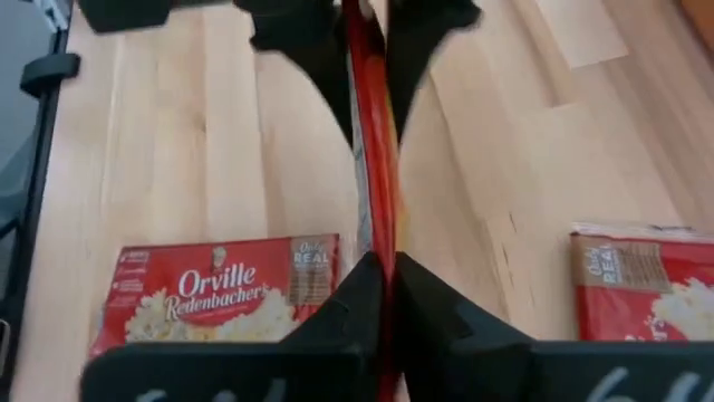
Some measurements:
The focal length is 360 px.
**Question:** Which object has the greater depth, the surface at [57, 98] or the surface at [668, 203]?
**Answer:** The surface at [57, 98], I'd say.

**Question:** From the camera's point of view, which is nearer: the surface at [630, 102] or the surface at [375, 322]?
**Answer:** Closer: the surface at [375, 322]

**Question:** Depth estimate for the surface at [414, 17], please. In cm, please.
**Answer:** The surface at [414, 17] sits about 12.0 centimetres away.

